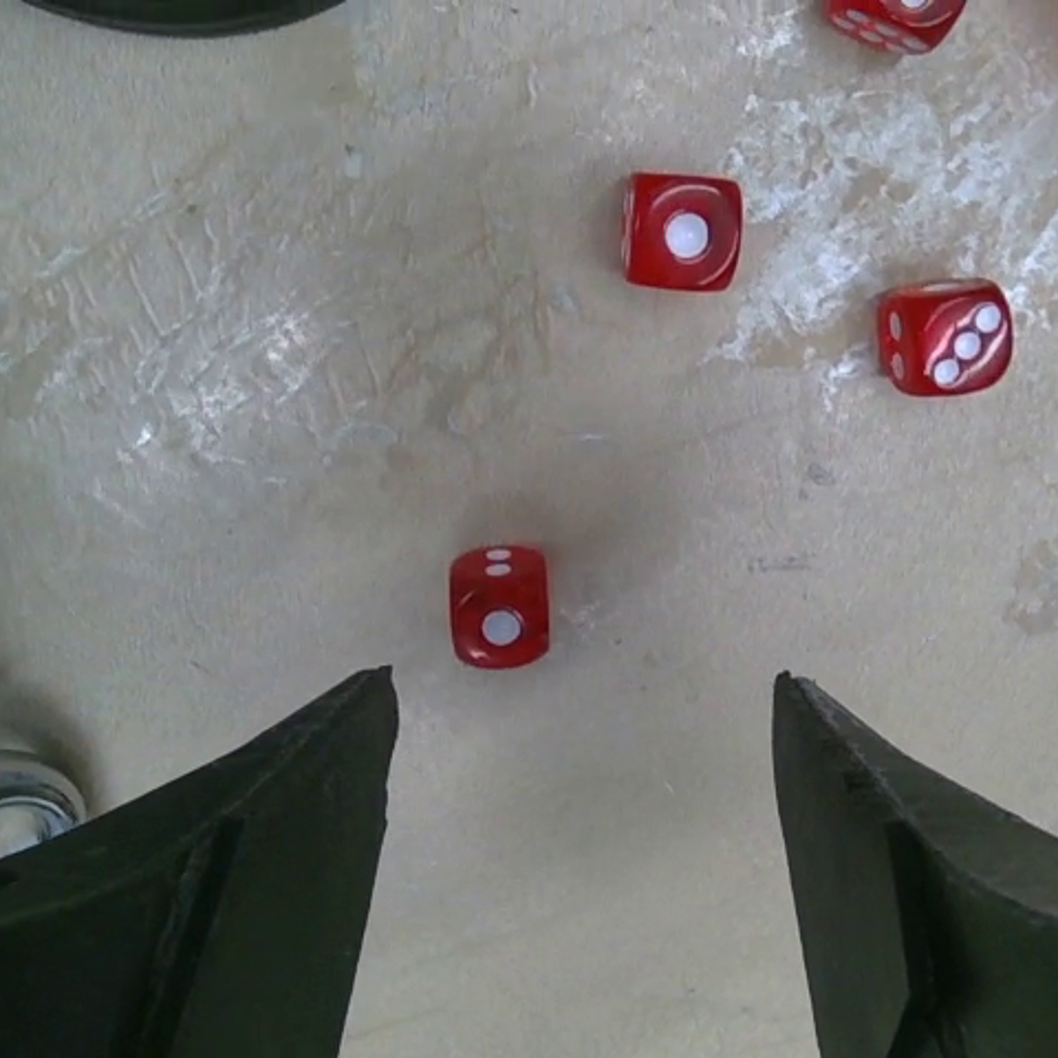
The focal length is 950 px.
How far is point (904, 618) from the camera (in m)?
0.196
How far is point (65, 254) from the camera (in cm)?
15.3
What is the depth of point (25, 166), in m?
0.148
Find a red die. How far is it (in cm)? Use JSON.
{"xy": [679, 243], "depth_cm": 14.8}
